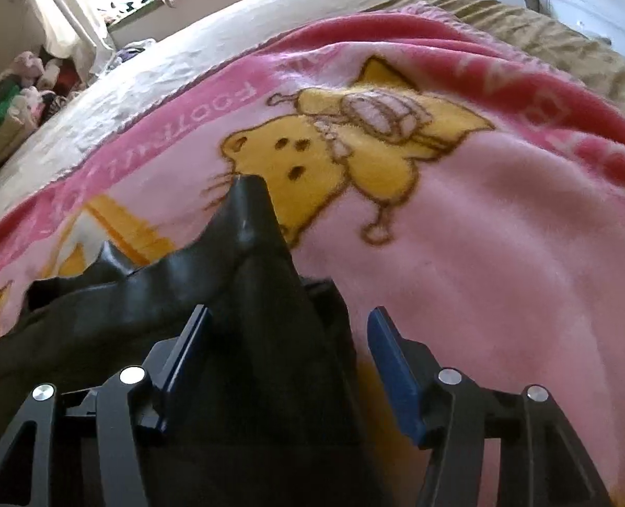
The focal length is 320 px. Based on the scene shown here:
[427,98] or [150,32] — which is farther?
[150,32]

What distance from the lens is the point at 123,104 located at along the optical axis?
0.598 m

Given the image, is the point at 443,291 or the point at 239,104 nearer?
the point at 443,291

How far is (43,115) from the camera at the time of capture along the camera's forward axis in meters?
1.224

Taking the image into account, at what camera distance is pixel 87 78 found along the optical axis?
1591 mm

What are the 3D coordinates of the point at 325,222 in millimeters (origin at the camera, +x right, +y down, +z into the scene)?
(8, -19, 195)

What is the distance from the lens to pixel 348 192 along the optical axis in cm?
20.2

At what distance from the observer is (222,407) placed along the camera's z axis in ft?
0.330

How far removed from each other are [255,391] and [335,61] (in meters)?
0.336

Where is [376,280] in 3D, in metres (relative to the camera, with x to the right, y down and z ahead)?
(0.033, 0.014, 0.164)

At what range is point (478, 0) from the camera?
0.373 m

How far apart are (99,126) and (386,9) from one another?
0.661 m

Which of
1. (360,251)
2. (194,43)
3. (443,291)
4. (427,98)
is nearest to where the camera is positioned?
(443,291)

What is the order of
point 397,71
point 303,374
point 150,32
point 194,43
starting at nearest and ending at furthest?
point 303,374 < point 397,71 < point 194,43 < point 150,32

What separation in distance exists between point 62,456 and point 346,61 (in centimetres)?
37.1

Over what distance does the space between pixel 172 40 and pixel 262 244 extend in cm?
121.6

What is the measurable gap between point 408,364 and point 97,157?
52.7 centimetres

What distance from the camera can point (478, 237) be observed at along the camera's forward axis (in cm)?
15.2

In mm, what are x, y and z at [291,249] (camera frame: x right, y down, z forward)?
(-12, -3, 194)

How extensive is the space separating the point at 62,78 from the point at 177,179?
7.042ft

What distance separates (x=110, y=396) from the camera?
6.1 centimetres

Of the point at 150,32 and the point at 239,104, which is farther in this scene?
the point at 150,32

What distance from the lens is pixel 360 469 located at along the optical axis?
0.275ft
